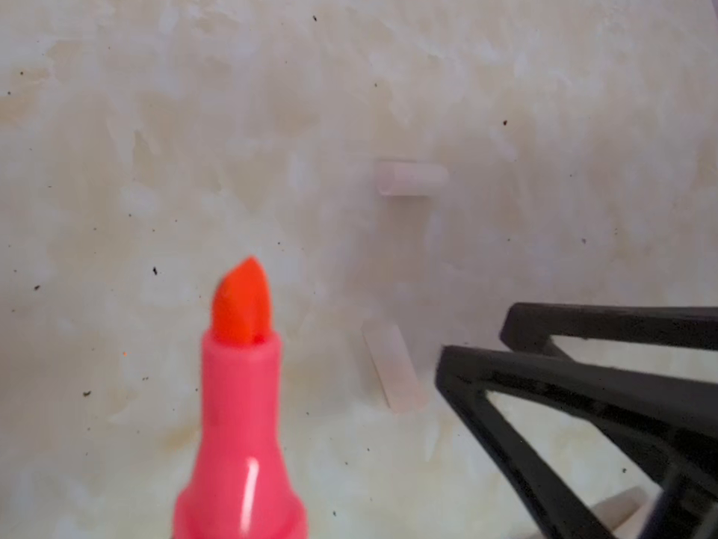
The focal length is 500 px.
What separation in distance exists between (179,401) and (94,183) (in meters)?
0.083

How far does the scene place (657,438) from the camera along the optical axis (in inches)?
5.07

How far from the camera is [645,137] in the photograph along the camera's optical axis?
44.1 centimetres

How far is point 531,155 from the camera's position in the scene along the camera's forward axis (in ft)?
1.144

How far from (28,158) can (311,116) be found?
131mm

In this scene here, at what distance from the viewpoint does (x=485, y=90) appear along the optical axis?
334mm

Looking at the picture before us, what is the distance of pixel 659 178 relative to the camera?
441 mm

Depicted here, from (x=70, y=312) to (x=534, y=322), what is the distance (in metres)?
0.165

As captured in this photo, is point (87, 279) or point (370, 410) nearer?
point (87, 279)

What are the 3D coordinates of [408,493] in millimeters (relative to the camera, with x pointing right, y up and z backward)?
(19, -94, -235)

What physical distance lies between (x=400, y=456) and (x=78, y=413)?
0.143m

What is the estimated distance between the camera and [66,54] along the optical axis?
174 mm

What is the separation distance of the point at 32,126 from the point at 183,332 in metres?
0.091

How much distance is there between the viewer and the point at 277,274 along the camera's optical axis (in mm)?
214

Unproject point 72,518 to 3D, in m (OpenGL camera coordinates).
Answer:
(-0.093, -0.077, -0.146)

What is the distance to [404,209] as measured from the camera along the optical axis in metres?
0.271

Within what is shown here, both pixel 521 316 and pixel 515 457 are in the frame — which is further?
pixel 521 316

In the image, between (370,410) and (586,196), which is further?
(586,196)

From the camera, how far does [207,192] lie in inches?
7.91

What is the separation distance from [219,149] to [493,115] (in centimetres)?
18.8

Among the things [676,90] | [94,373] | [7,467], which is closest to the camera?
[7,467]

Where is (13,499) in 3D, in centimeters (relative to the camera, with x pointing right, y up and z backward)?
(-10.8, -6.8, -13.6)

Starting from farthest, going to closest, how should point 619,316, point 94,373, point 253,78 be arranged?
point 253,78, point 619,316, point 94,373
